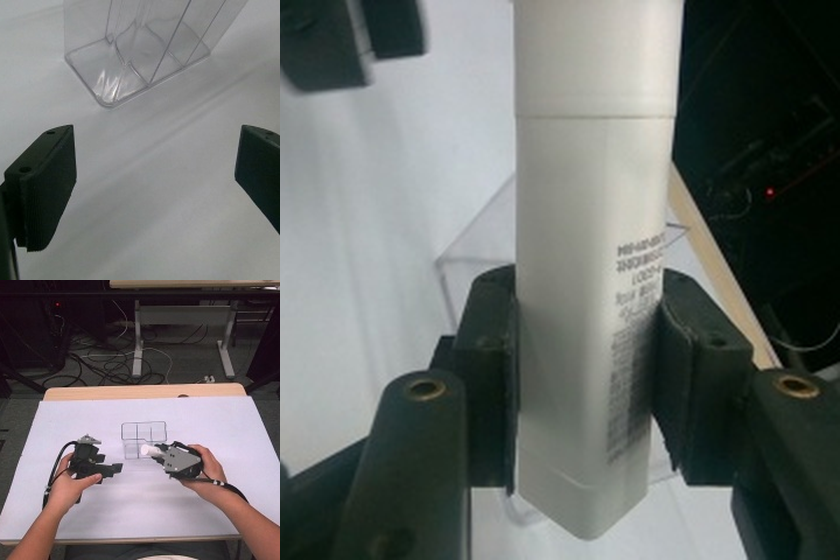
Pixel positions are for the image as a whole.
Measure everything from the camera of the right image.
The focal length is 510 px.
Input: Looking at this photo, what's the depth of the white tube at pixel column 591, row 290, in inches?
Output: 3.2 in
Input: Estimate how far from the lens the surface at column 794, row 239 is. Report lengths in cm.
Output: 183.8 cm
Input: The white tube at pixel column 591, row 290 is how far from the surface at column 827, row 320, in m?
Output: 2.046 m
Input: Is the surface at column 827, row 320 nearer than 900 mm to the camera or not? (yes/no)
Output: no
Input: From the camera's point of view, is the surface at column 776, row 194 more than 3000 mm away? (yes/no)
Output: no
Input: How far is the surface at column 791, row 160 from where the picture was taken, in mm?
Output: 1886 mm
